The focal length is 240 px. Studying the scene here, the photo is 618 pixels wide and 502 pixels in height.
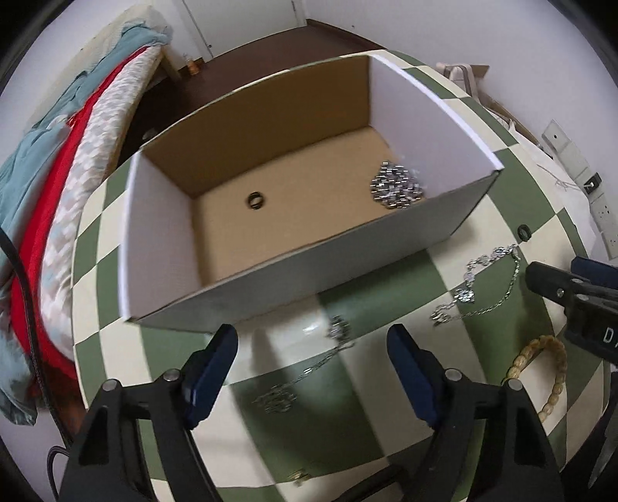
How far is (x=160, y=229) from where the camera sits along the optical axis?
12.8 centimetres

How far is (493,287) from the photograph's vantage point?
123 mm

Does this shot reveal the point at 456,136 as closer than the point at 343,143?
Yes

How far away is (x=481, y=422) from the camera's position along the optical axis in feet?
0.319

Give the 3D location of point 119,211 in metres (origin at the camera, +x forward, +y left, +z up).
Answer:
(0.210, 0.229, 0.061)

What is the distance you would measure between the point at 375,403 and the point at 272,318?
82mm

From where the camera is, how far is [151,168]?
13.1cm

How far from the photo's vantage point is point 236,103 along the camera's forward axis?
0.406 feet

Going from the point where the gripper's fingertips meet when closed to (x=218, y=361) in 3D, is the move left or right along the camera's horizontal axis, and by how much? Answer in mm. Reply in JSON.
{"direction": "left", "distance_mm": 37}

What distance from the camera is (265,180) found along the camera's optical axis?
0.574 ft

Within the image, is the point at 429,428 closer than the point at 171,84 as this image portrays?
Yes

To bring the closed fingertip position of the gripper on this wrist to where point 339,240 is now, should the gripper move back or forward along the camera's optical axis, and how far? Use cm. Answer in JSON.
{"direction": "back", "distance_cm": 5.1}

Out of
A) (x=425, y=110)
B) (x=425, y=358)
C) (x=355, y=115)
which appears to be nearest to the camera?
(x=425, y=358)

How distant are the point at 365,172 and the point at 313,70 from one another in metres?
0.084

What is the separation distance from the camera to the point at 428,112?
99 mm

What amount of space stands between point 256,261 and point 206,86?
1629 mm

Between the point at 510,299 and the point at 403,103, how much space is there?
5.82 inches

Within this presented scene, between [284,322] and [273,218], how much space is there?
2.82 inches

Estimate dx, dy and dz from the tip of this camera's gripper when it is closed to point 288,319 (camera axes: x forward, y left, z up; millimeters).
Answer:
(11, 14, 0)

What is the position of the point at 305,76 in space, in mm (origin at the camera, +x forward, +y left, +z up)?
(121, 4, 122)

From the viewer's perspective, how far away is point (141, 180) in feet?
0.386

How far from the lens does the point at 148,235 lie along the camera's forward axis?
0.113m

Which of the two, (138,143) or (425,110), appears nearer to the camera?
(425,110)

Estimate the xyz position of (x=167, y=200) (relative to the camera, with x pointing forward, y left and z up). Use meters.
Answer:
(0.146, 0.105, 0.046)

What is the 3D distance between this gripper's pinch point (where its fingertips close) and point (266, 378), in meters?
0.046

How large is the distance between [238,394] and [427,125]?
0.200m

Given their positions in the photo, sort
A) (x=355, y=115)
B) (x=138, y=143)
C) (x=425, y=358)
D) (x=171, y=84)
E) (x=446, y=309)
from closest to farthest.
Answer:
1. (x=425, y=358)
2. (x=446, y=309)
3. (x=355, y=115)
4. (x=138, y=143)
5. (x=171, y=84)
